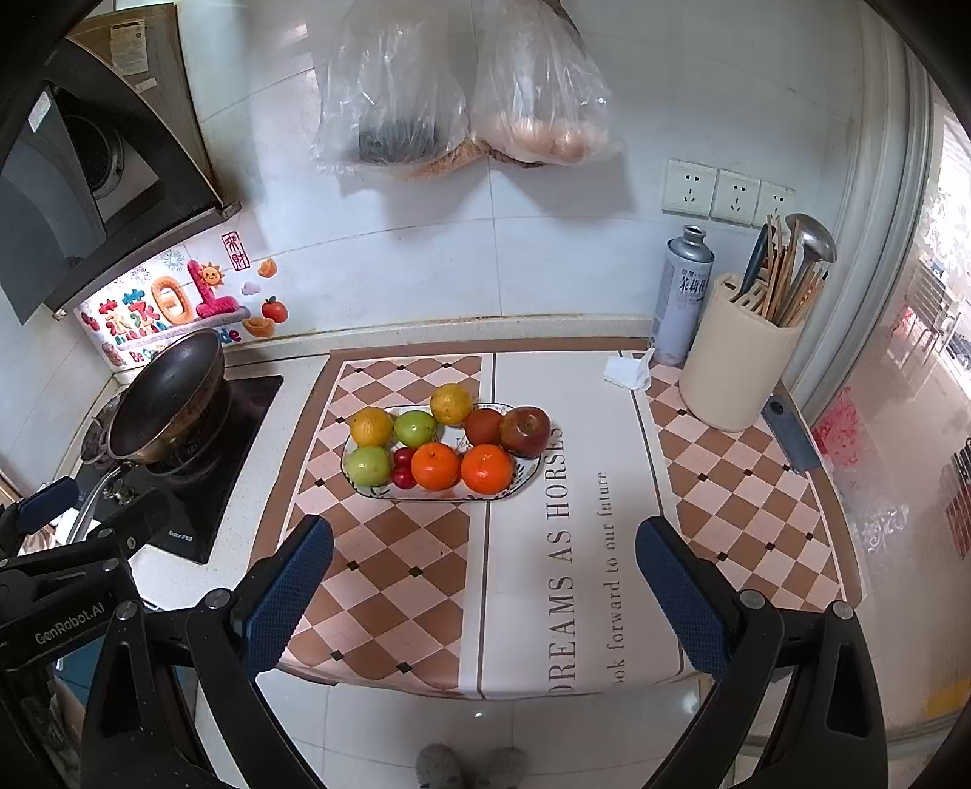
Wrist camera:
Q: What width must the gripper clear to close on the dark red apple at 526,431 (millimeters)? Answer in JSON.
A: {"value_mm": 62}
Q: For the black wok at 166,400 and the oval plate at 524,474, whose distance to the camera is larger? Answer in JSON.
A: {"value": "black wok"}
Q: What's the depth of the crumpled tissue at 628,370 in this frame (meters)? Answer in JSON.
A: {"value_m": 0.594}
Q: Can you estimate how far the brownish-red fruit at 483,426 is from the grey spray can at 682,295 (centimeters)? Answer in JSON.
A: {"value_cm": 36.8}
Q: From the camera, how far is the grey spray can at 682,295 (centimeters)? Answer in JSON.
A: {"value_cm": 50.3}
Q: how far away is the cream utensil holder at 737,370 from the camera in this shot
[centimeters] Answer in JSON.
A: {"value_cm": 42.8}
